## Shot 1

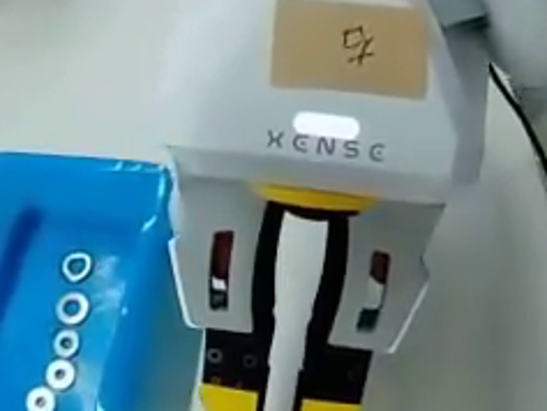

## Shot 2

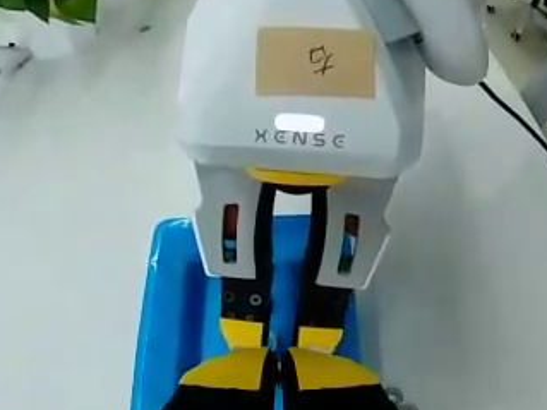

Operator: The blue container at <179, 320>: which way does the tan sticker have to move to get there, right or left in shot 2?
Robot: Left
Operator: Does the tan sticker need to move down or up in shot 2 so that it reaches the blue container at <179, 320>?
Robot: Down
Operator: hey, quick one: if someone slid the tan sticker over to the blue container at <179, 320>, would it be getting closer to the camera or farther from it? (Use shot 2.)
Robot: Farther
